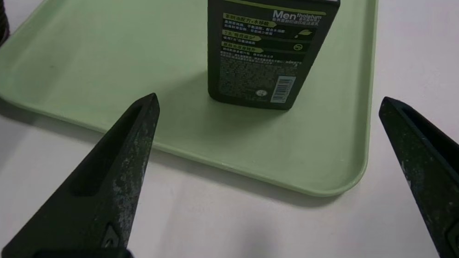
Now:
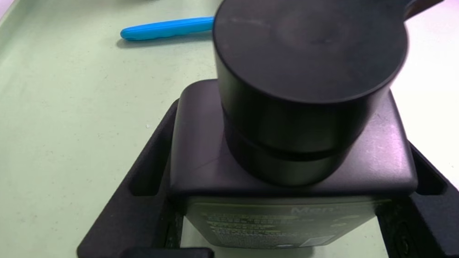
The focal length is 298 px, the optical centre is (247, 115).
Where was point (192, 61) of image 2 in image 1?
out of view
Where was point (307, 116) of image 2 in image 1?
out of view
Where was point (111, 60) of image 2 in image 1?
out of view
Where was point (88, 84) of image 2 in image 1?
out of view
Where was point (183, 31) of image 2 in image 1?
out of view
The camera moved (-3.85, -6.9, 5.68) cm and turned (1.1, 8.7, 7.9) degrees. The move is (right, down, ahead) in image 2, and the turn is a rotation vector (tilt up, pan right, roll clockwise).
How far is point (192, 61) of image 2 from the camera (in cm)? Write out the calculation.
Match in image 1: out of view, so can't triangulate
Depth by eye ≈ 21.5 cm
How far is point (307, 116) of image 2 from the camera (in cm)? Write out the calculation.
Match in image 1: out of view, so can't triangulate
Depth by eye ≈ 4.9 cm
